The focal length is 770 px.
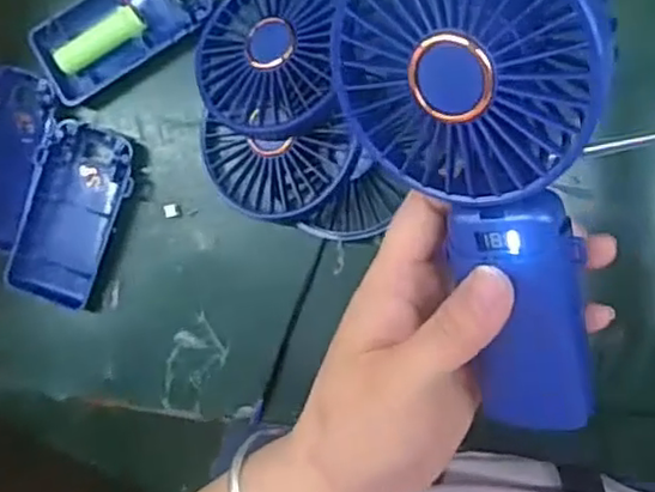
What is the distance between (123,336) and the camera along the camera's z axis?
42.7 cm

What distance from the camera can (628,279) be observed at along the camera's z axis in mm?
377

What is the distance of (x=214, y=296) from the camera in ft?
1.378

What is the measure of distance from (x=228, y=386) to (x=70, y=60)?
0.618 feet

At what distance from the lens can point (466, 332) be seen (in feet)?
0.863

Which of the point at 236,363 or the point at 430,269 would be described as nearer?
the point at 430,269

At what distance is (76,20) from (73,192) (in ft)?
0.290

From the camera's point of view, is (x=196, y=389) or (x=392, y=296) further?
(x=196, y=389)

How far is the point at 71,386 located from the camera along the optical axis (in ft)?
1.428

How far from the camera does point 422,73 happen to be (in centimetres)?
23.6

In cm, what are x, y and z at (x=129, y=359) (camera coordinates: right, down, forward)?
(-10.7, 6.2, 42.7)

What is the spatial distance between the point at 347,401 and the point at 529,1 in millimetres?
150

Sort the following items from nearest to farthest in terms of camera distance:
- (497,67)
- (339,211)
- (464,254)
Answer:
(497,67) < (464,254) < (339,211)

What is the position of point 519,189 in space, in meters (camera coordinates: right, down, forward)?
(0.060, -0.018, 0.240)

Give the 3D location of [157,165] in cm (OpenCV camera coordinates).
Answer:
(-9.0, -4.2, 42.0)

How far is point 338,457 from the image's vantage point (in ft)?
0.935

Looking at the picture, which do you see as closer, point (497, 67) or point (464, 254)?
point (497, 67)

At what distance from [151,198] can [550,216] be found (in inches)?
9.39

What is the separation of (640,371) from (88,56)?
324mm

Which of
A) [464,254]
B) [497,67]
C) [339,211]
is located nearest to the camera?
[497,67]

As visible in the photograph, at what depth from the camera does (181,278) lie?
42.3 cm

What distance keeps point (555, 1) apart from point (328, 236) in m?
0.207

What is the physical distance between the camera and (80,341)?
0.433 meters
